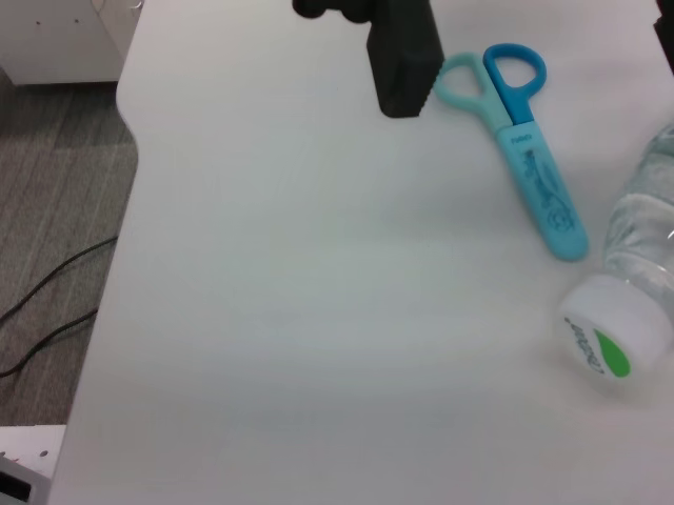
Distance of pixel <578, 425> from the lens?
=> ~21.3 cm
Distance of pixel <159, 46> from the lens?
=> ~36.1 cm
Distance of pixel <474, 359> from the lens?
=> ~23.1 cm
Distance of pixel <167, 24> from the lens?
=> ~37.1 cm
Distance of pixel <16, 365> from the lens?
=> ~125.7 cm
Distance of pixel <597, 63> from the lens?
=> ~30.0 cm
